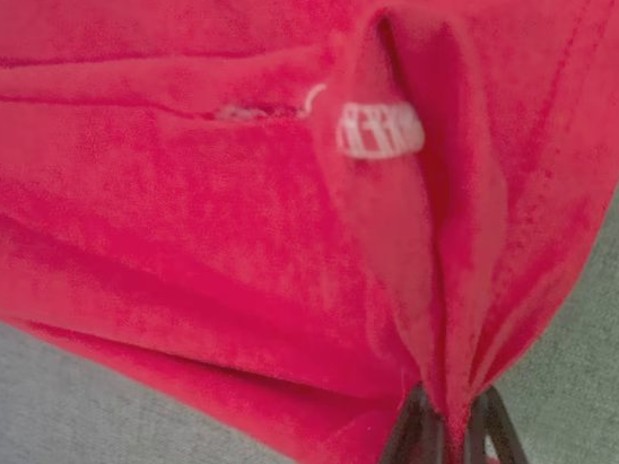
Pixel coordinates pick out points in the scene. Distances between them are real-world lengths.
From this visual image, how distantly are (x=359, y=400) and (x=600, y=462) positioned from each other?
6.3 centimetres

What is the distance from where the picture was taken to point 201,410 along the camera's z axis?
0.503 feet

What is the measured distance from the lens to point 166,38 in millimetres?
156

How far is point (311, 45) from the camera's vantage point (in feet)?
0.46

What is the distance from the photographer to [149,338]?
154 mm

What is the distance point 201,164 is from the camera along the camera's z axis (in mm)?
153

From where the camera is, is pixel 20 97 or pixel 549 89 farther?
pixel 20 97

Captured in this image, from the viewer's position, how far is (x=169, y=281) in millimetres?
160

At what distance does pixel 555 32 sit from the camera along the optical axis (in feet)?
0.38

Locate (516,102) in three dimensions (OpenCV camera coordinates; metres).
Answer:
(0.045, -0.029, 0.119)

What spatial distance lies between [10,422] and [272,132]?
0.14 meters

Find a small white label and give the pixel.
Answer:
[377, 130]

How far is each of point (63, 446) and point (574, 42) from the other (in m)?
0.19

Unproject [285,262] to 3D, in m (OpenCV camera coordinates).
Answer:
(-0.006, 0.008, 0.146)

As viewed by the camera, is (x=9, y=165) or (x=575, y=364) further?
(x=9, y=165)

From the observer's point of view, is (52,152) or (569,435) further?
(52,152)

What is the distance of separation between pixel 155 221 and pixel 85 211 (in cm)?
2.1

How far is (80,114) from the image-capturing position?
16.6cm
